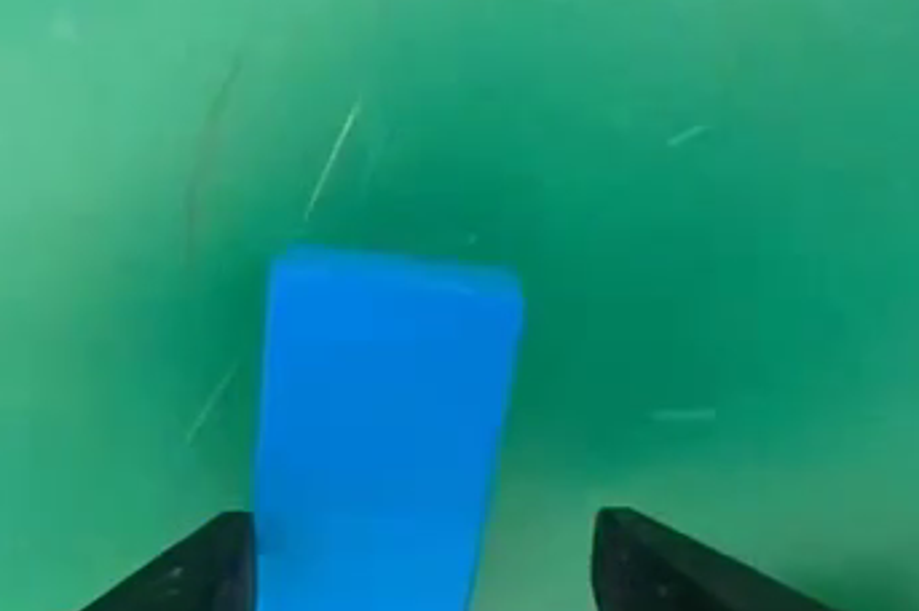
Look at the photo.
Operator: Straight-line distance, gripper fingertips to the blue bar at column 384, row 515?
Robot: I'd put it at 10mm.
